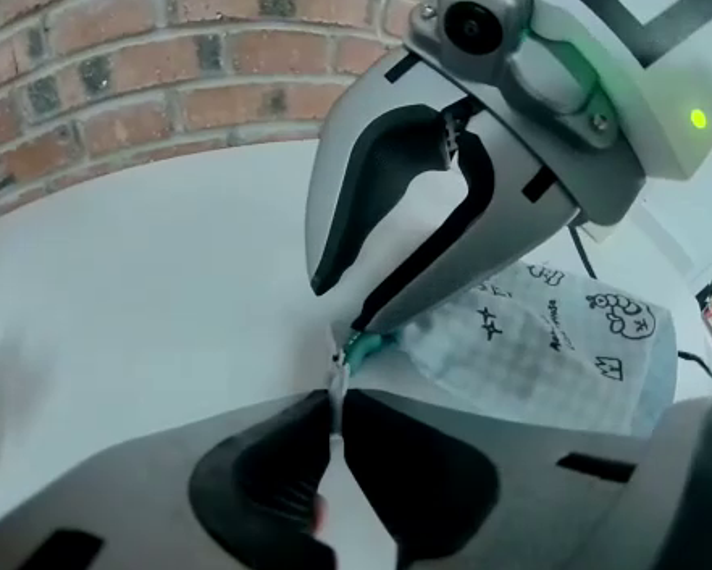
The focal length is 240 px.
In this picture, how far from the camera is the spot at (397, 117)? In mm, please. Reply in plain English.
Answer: I'd estimate 101 millimetres.
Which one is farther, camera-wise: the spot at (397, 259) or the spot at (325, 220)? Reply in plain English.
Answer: Probably the spot at (397, 259).
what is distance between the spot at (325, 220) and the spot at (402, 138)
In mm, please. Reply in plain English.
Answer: The distance is about 57 millimetres.
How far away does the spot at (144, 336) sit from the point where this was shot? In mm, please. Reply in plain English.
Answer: I'd estimate 105 millimetres.
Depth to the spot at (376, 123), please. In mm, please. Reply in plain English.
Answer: Approximately 103 millimetres.
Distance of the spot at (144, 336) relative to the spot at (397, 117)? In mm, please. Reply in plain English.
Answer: About 174 millimetres.
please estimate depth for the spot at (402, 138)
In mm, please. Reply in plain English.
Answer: 109 millimetres from the camera.
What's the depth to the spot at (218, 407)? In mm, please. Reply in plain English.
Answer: Its depth is about 96 millimetres.
